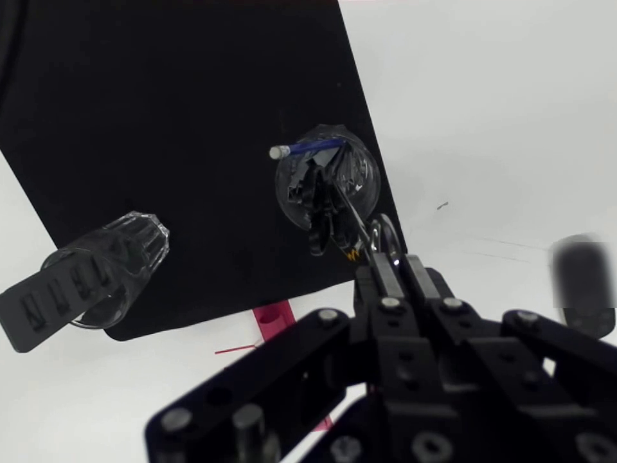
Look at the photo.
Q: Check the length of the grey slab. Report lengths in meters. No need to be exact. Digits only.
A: 0.08
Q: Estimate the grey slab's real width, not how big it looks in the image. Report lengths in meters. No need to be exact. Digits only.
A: 0.05
